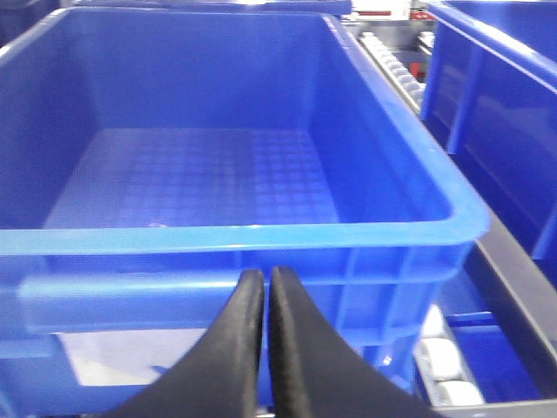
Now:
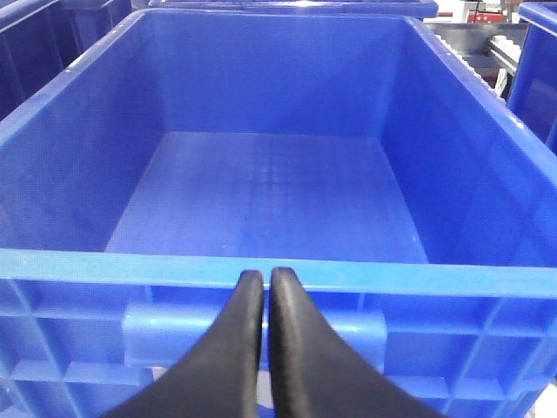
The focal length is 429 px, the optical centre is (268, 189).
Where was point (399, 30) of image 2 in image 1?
[315, 27]
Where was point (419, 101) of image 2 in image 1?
[334, 92]
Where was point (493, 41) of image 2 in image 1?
[420, 37]
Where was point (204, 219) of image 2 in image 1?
[135, 212]
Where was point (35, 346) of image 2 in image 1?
out of view
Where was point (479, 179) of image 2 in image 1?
[374, 158]
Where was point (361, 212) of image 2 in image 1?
[287, 197]
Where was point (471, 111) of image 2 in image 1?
[366, 98]
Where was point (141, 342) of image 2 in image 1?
[39, 310]
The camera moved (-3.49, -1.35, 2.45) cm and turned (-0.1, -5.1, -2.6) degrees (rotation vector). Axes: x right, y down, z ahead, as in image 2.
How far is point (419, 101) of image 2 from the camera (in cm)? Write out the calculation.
In image 1: (334, 92)
Lens distortion: small
With the camera's turn undone = (334, 92) rotated by (0.1, 5.1, 2.6) degrees = (378, 93)
Disparity in x = 378 - 419 = -41 px
Pixels from centre = 378 - 268 = 110 px
Depth = (focal length * move right - pixels from centre * move ahead) / disparity = (429 * (-3.49) - 110 * 2.45) / (-41) = (-1497.21 - 269.5) / (-41) = -1766.71 / (-41) = 43.1 cm
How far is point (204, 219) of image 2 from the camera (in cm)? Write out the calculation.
In image 1: (135, 212)
Lens distortion: small
With the camera's turn undone = (135, 212) rotated by (0.1, 5.1, 2.6) degrees = (175, 206)
Disparity in x = 175 - 204 = -29 px
Pixels from centre = 175 - 268 = -93 px
Depth = (focal length * move right - pixels from centre * move ahead) / disparity = (429 * (-3.49) - (-93) * 2.45) / (-29) = (-1497.21 - (-227.85)) / (-29) = -1269.36 / (-29) = 43.8 cm
